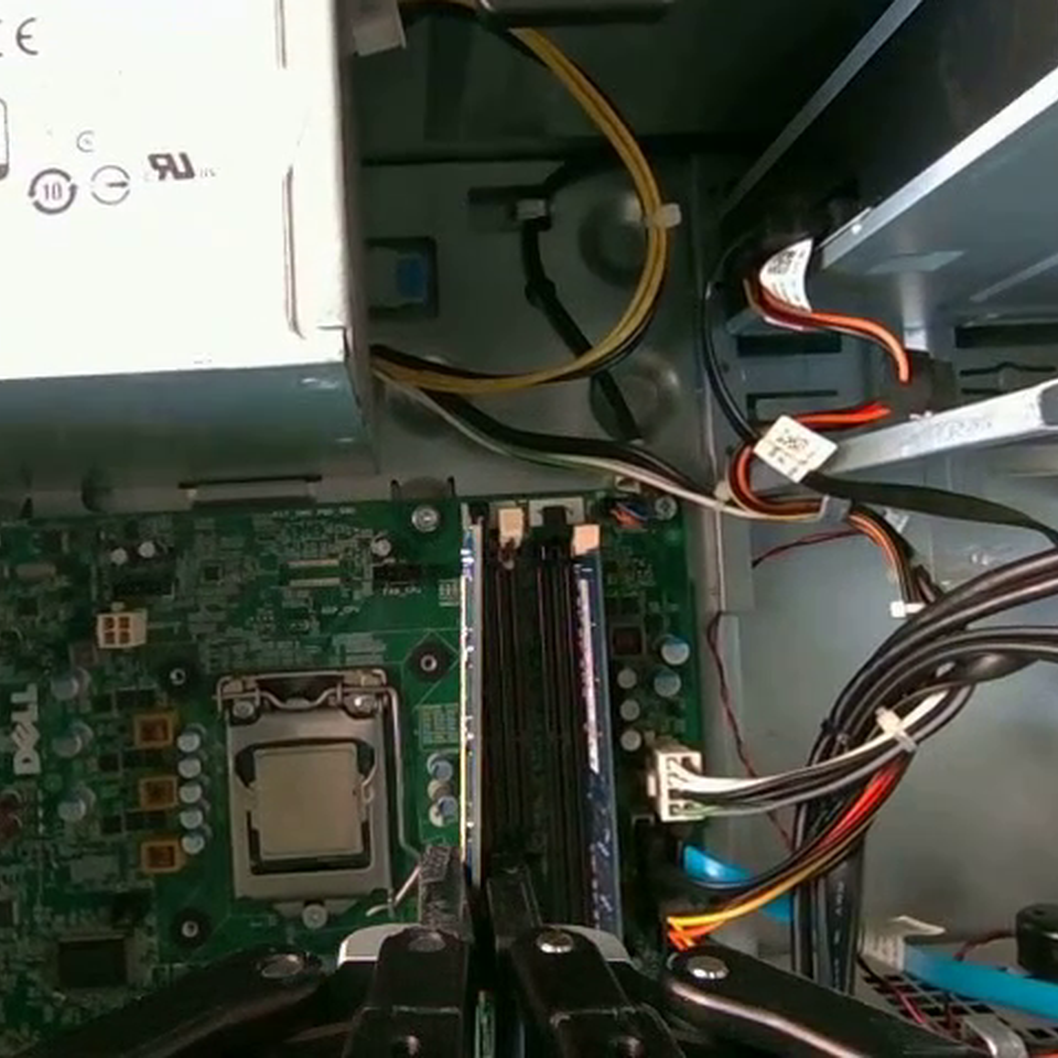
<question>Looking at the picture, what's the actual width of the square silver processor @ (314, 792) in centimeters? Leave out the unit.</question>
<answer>4.9</answer>
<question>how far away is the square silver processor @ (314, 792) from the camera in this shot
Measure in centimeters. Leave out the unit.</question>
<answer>25.6</answer>
